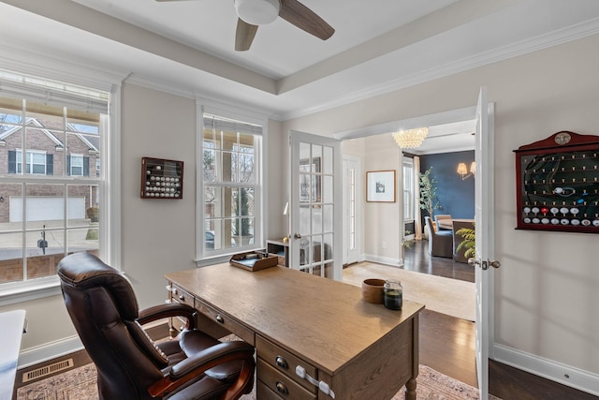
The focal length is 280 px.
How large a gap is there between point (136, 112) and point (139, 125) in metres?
0.12

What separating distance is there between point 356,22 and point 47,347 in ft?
12.1

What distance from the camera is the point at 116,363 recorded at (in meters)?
1.02

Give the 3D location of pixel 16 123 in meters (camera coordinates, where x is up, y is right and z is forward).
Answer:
(0.62, -2.29, 2.25)

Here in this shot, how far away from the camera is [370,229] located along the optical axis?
5.89 meters

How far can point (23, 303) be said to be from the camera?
7.33 feet

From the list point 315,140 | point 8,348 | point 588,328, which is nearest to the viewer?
point 8,348

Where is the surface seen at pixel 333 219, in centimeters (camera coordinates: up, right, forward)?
(-26, 44, 360)

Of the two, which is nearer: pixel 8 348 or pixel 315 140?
pixel 8 348

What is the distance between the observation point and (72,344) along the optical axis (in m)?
2.44

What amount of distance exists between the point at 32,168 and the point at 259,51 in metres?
2.21

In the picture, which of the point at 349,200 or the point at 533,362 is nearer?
the point at 533,362

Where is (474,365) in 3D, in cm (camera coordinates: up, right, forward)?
(-134, 141, 224)

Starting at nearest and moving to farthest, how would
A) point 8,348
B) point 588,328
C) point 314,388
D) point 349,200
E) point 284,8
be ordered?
point 314,388
point 8,348
point 284,8
point 588,328
point 349,200

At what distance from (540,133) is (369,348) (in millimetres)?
2174

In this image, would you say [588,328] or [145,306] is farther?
[145,306]

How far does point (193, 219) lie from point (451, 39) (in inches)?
119

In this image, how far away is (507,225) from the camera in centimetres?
227

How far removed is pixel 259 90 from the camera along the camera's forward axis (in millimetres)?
3178

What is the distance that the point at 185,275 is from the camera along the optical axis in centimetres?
203

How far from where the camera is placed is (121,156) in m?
2.68

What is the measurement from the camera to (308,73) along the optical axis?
2990 millimetres

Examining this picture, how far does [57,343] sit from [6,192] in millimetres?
1320
